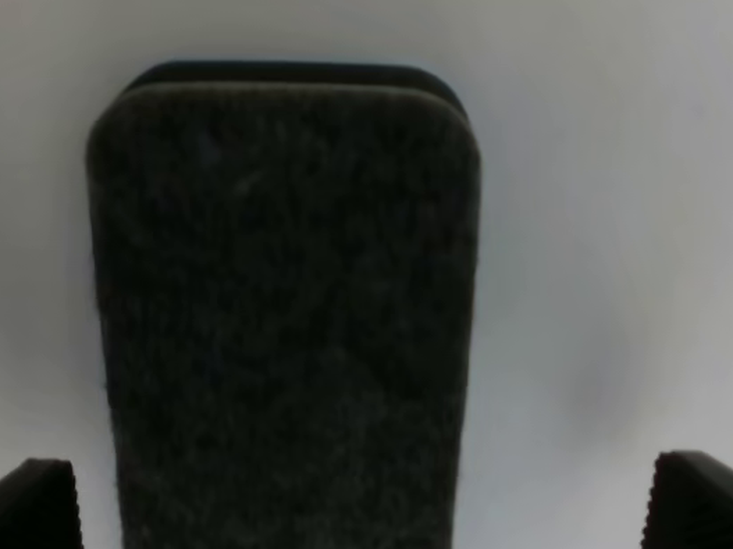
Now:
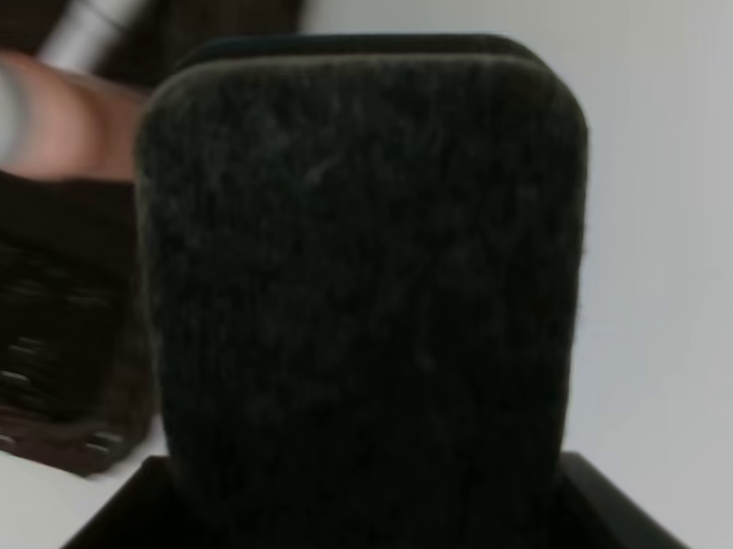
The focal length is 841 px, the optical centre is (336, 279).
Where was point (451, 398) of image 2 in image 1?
moved
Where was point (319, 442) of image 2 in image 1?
moved
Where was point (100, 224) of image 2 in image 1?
out of view
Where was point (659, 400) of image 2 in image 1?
[580, 481]
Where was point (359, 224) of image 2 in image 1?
moved
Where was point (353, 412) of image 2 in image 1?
moved
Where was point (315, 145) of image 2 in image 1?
moved
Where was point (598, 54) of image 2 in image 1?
out of view
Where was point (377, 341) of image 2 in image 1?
moved
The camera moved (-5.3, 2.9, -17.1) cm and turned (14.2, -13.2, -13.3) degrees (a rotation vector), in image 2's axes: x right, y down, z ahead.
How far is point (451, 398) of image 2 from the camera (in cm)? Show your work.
Same point in image 1: it moved, so can't triangulate
Depth ≈ 10.1 cm
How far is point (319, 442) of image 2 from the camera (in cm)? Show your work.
Same point in image 1: it moved, so can't triangulate
Depth ≈ 10.2 cm
